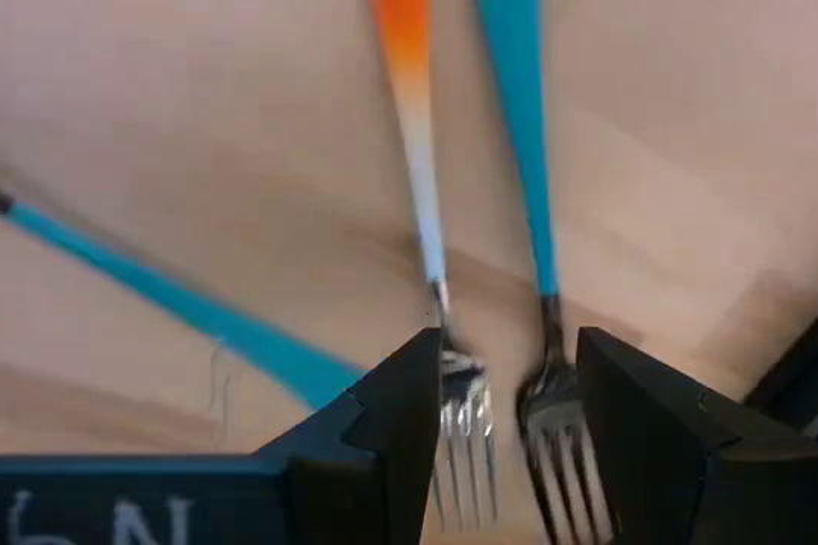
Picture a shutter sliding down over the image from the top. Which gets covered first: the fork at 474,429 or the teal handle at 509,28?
The teal handle
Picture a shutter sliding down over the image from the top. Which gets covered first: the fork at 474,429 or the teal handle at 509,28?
The teal handle
